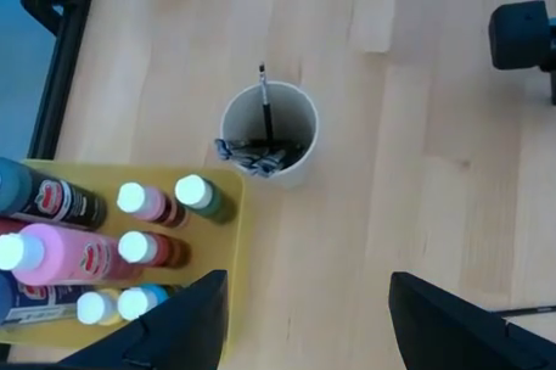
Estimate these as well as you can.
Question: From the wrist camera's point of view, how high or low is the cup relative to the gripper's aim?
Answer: Up by 2.7 cm

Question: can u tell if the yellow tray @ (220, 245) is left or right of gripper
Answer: Left

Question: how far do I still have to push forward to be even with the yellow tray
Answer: About 29.9 cm

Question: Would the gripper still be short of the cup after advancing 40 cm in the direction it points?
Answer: No

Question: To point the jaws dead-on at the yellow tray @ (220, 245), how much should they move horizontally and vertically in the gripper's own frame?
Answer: Left by 6.6 cm / down by 11.8 cm

